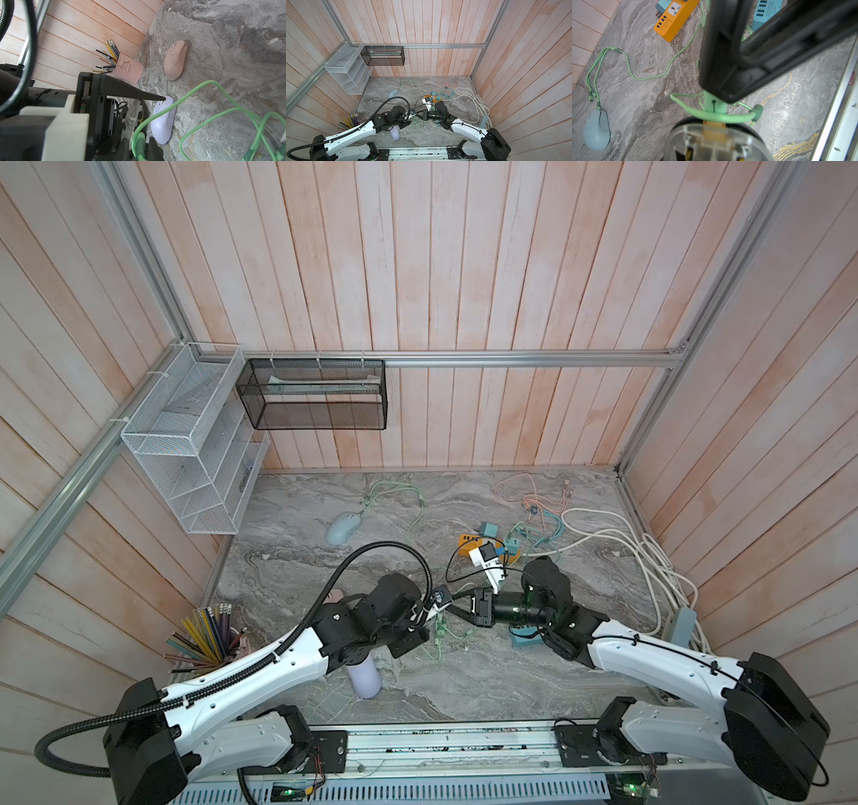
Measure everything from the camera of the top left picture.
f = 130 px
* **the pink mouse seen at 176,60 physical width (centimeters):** 5.5
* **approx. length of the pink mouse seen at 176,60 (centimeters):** 10.8
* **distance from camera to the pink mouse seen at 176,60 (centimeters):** 34.3
